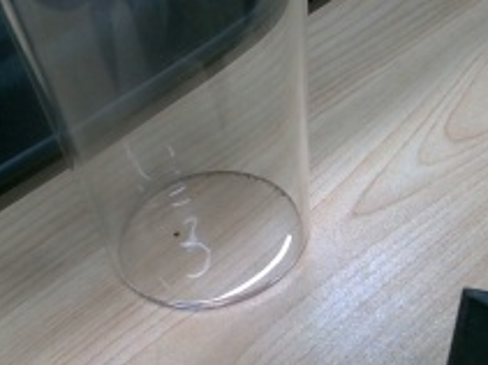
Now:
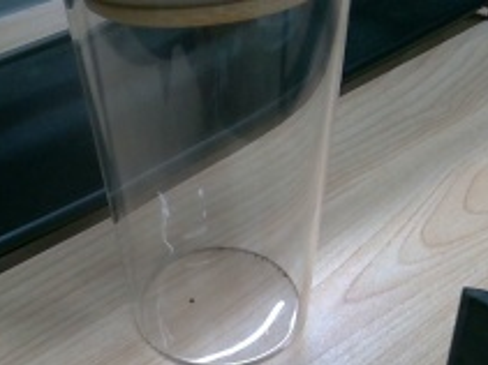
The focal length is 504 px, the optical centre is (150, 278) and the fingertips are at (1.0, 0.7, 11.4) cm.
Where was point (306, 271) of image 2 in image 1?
[300, 193]
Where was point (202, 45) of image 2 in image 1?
out of view
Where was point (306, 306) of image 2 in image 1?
[308, 226]
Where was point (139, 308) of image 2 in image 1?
[118, 249]
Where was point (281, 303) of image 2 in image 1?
[278, 227]
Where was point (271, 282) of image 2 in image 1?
[267, 204]
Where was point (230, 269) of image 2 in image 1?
[219, 195]
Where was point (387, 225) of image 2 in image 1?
[403, 124]
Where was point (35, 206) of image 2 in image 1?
[3, 153]
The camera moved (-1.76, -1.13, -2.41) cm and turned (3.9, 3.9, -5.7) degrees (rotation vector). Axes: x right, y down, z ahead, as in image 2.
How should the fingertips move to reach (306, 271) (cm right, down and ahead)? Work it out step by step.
Match in image 1: (300, 193)
Lens distortion: small
Corrected for the turn = (300, 193) rotated by (-3.9, -3.9, 5.7) degrees = (268, 242)
Disparity in x = 268 - 306 = -38 px
Pixels from centre = 268 - 150 = 118 px
Depth = (focal length * move right - pixels from centre * move ahead) / disparity = (504 * (-1.76) - 118 * (-2.41)) / (-38) = (-887.04 - (-284.38)) / (-38) = -602.66 / (-38) = 15.9 cm
Right of the camera = (x - centre x) * depth / focal length = (306 - 150) * 15.9 / 504 = 4.9 cm
Down from the camera = (y - centre y) * depth / focal length = (271 - 278) * 15.9 / 504 = -0.2 cm
Offset = (right, down, depth) - fingertips = (4.9, -0.2, 15.9) - (1.0, 0.7, 11.4) = (3.9, -0.9, 4.5) cm
Would the fingertips close on that exact spot? no
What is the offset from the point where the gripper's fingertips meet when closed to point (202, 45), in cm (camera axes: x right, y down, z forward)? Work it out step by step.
Match in image 1: out of view, so can't triangulate
Estimated depth ~ 9.6 cm
Right of the camera = (x - centre x) * depth / focal length = (202 - 150) * 9.6 / 504 = 1.0 cm
Down from the camera = (y - centre y) * depth / focal length = (45 - 278) * 9.6 / 504 = -4.4 cm
Offset = (right, down, depth) - fingertips = (1.0, -4.4, 9.6) - (1.0, 0.7, 11.4) = (0.0, -5.1, -1.8) cm
Would the fingertips close on that exact spot? no
